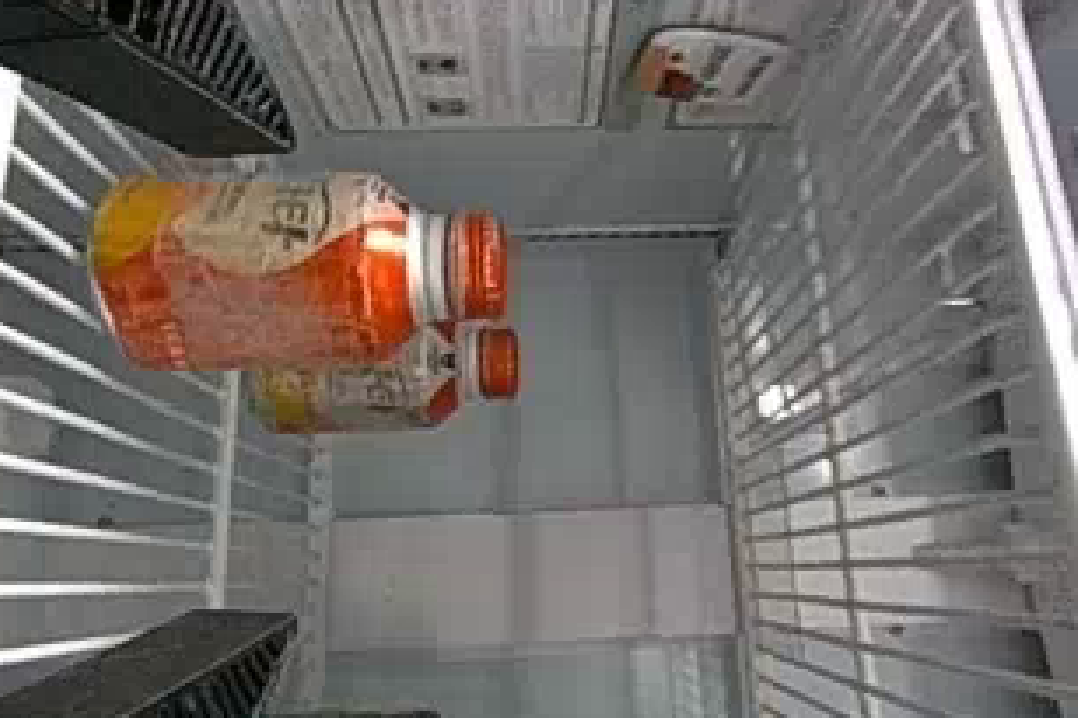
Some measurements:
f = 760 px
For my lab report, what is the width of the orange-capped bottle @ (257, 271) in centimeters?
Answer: 5.7 centimetres
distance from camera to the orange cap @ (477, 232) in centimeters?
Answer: 25.9 centimetres
